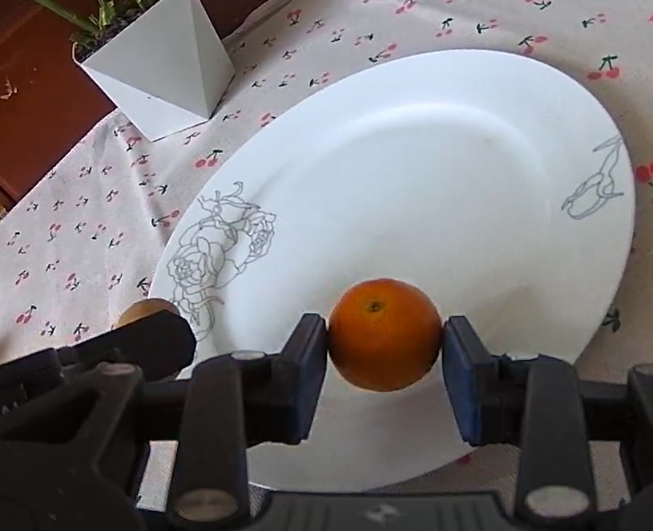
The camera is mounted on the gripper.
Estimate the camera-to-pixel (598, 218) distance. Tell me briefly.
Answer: About 17.6 centimetres.
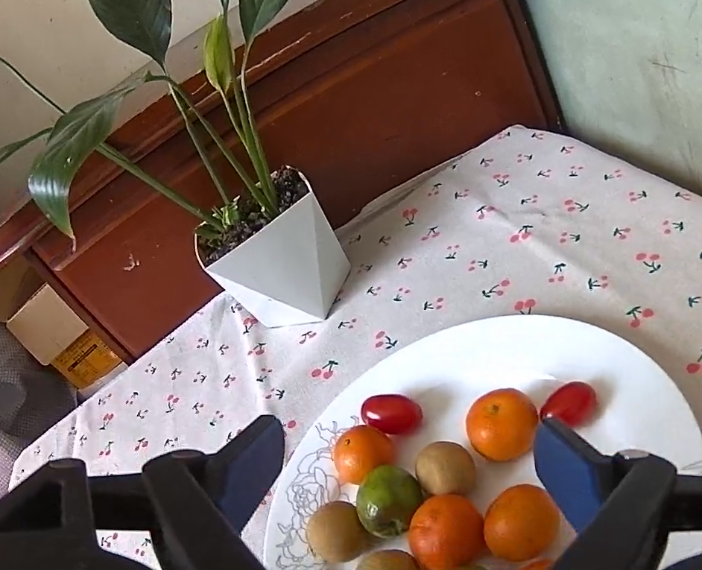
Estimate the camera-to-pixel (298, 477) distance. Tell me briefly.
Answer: About 27.8 centimetres.
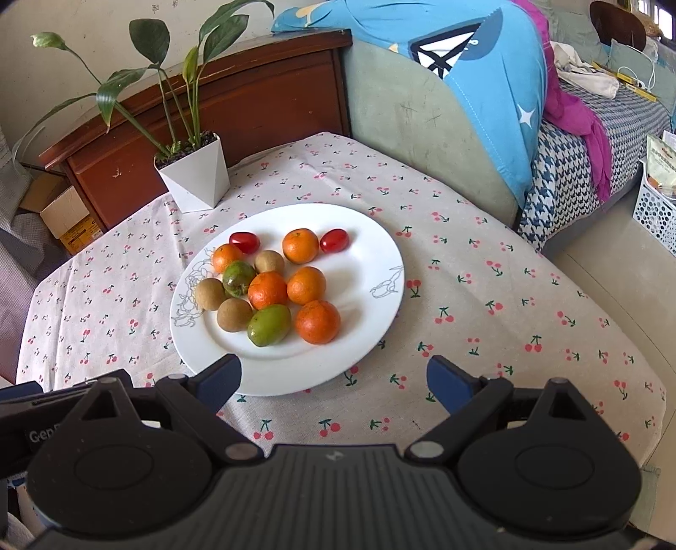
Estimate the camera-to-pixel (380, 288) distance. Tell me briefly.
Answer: About 24.0 centimetres.
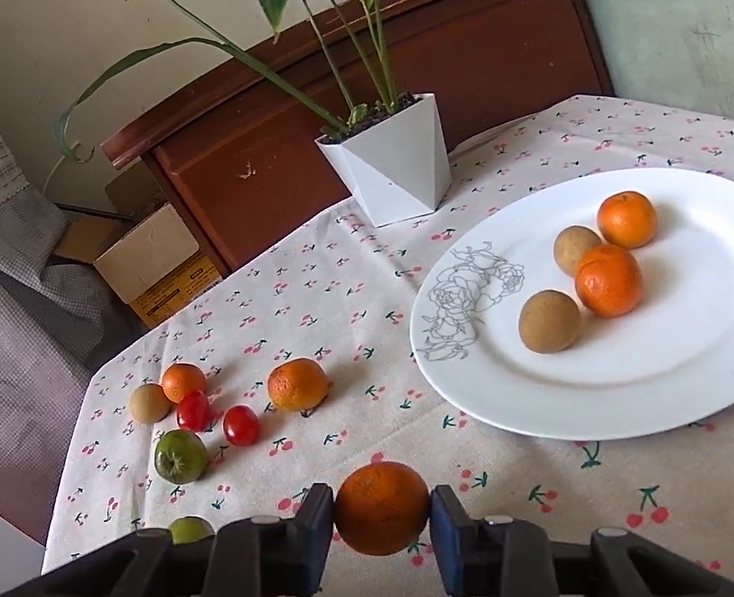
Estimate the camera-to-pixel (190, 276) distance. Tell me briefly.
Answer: About 62.3 centimetres.
